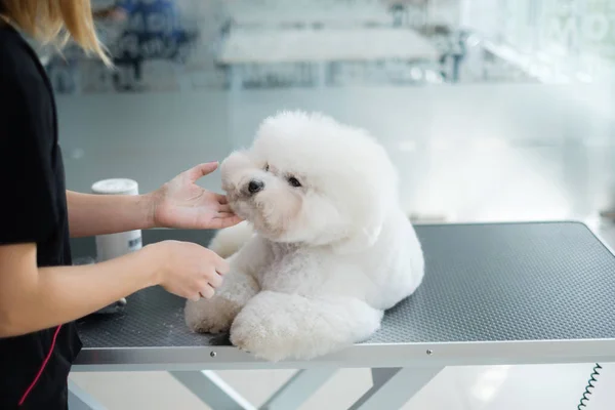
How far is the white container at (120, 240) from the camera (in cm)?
164.7
